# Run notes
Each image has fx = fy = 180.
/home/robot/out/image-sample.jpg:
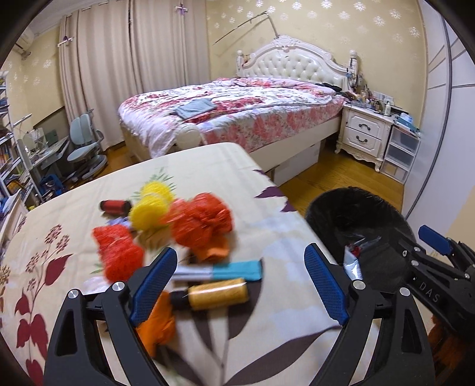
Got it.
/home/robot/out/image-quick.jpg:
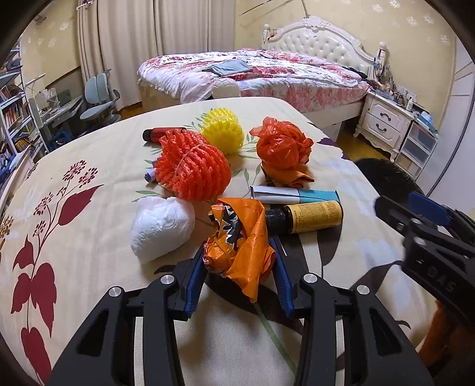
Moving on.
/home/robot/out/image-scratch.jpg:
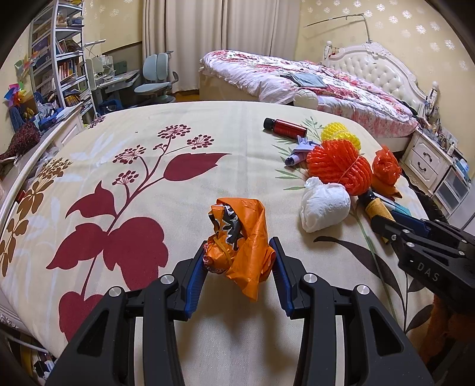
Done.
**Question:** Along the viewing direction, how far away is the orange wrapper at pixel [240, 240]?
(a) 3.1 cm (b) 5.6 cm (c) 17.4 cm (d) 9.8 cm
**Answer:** (d)

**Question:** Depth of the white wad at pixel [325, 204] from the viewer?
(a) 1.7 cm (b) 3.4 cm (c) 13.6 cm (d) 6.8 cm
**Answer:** (c)

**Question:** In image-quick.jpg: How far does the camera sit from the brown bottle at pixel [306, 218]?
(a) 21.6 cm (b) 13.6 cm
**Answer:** (b)

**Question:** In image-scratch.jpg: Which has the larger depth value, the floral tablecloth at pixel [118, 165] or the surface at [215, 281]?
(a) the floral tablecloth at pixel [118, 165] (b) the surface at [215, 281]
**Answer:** (a)

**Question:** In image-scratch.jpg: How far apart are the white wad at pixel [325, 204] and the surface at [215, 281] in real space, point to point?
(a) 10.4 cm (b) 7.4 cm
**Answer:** (a)

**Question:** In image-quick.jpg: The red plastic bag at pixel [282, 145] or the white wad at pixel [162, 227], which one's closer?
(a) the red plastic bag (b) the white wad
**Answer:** (b)

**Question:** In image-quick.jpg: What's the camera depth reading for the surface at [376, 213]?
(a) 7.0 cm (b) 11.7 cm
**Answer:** (b)

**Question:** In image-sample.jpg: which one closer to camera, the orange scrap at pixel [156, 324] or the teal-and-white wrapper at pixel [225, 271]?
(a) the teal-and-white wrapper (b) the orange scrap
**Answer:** (b)

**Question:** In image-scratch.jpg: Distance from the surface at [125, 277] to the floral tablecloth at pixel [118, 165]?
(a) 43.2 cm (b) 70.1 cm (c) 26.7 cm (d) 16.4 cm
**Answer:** (d)

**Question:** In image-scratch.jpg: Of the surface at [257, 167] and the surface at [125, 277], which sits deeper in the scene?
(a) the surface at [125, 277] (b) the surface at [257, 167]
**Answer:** (b)

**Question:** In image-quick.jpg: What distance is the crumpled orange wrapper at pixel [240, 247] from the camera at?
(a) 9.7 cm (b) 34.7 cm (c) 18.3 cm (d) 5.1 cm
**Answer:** (a)

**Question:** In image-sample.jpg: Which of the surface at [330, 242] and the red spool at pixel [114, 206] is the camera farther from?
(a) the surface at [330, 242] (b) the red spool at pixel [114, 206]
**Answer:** (a)

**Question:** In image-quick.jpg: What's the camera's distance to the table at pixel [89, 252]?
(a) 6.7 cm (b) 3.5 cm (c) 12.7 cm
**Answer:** (c)

